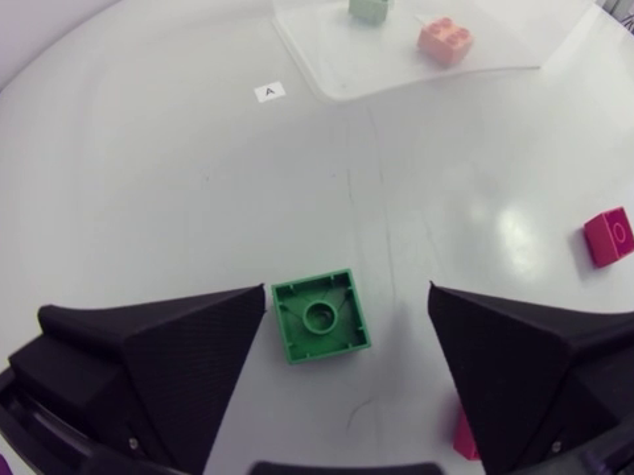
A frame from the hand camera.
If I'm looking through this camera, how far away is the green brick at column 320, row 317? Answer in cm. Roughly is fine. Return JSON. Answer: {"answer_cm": 11}
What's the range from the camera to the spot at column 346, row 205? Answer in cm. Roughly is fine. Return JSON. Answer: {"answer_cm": 15}
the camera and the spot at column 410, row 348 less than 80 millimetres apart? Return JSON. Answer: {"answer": false}
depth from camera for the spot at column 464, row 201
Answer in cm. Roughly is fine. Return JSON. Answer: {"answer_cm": 15}
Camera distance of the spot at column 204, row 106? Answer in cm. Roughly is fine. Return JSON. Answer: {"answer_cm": 18}
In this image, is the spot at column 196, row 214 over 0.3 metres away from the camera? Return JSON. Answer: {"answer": false}
